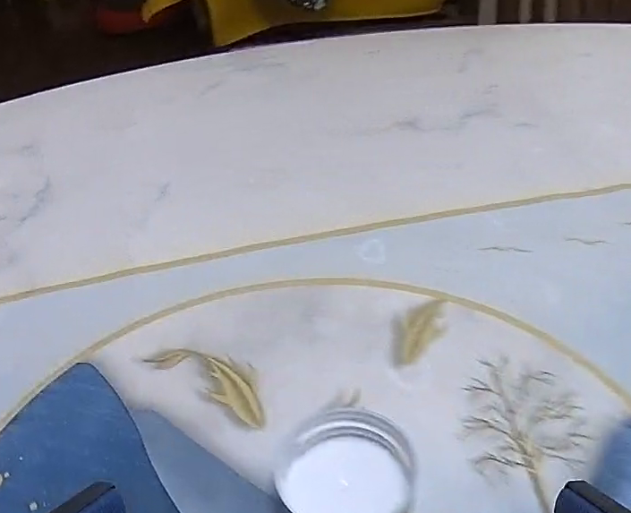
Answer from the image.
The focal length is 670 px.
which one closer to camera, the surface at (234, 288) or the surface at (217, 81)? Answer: Going with the surface at (234, 288).
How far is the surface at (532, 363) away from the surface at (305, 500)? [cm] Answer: The distance is about 9.2 cm.
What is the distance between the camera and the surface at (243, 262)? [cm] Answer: It's about 26.7 cm away.
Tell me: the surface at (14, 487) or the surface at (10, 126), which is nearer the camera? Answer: The surface at (14, 487) is closer to the camera.
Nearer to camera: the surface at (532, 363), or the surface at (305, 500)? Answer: The surface at (305, 500).
